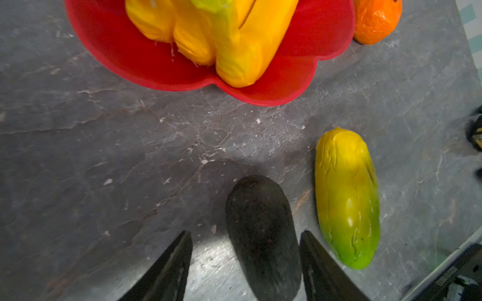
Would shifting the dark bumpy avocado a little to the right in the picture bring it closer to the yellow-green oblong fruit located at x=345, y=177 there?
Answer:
yes
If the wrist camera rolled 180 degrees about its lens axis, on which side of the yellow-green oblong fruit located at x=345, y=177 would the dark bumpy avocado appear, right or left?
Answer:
right
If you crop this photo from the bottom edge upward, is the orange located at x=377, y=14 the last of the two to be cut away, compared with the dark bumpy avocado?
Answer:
yes
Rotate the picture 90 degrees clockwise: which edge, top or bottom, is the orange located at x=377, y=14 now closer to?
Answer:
bottom
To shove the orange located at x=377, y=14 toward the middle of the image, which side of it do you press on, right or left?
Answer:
right
